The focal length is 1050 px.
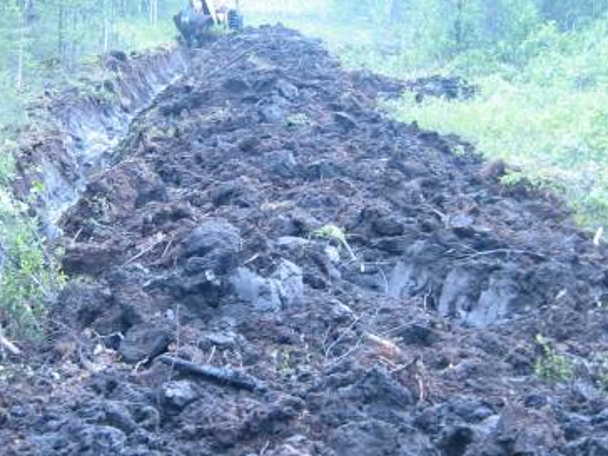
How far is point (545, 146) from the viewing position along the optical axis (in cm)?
1654

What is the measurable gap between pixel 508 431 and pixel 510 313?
3.38 meters

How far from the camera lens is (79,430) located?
6.41 m

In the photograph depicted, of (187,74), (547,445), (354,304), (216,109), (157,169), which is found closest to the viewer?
(547,445)

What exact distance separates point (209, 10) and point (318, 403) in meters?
29.1

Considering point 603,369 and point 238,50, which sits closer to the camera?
point 603,369

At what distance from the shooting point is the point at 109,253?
11.0 metres

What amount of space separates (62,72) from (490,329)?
833 inches

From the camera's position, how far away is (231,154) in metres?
15.4

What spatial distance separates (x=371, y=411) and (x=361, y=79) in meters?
19.6

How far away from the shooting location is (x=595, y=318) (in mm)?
8330

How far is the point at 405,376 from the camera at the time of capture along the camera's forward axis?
6908 millimetres

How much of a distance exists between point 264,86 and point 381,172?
793 cm

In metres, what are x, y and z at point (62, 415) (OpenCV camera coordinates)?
(-1.60, 1.24, 6.88)

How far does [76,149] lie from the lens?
19876 mm

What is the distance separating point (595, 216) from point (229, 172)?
186 inches

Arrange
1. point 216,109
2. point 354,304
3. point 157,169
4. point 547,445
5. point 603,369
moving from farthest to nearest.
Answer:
1. point 216,109
2. point 157,169
3. point 354,304
4. point 603,369
5. point 547,445

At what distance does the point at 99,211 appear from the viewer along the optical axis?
12.6 m

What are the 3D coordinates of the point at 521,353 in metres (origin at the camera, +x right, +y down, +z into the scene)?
(1.55, 0.89, 7.66)

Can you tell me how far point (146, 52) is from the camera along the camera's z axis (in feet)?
98.7

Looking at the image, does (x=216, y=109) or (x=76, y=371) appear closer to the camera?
(x=76, y=371)

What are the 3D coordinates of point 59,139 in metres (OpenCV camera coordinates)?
(-4.35, -1.57, 18.45)

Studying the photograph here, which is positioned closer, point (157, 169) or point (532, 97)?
point (157, 169)
